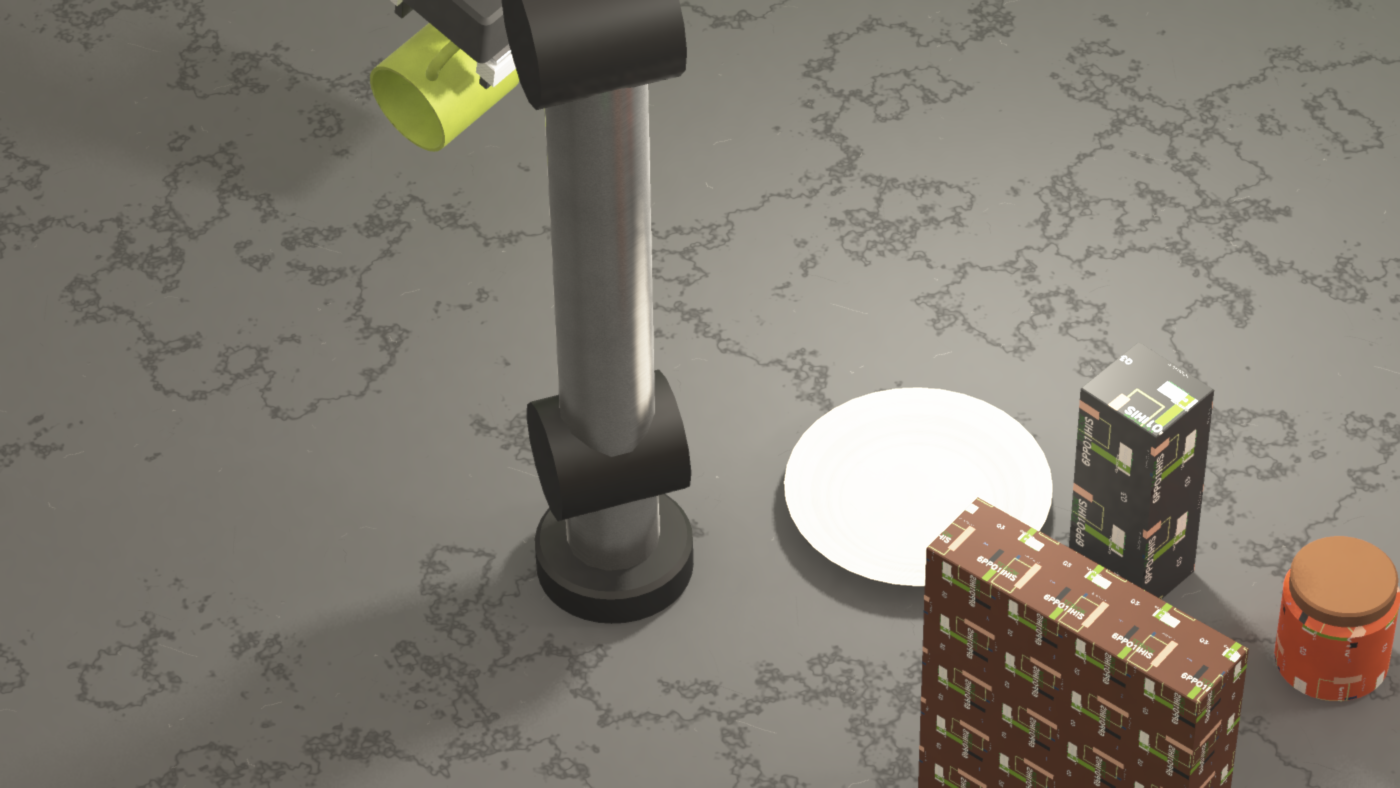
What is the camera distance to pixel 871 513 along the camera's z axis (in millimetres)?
2826

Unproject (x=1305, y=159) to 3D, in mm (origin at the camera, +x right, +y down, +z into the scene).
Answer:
(492, -190, 3088)

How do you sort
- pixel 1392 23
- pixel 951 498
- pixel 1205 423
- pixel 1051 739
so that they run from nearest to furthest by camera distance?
pixel 1051 739 < pixel 1205 423 < pixel 951 498 < pixel 1392 23

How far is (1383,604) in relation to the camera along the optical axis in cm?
263.5

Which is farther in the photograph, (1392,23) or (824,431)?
(1392,23)

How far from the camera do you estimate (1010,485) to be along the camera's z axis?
283.5 centimetres

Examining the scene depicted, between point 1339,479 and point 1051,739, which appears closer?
point 1051,739

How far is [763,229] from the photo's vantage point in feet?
9.988

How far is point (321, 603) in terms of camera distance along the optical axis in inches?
109.51

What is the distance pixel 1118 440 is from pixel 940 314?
0.353 metres

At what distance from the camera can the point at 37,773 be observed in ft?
8.786

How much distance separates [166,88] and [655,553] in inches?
27.31

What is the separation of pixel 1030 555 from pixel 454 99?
2.391ft

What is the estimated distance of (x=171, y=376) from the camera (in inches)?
115.94

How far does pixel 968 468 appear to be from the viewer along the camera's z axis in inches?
112.40

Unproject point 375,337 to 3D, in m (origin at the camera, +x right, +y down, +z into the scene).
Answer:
(-0.254, -0.044, 2.970)

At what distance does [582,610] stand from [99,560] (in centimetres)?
36.6
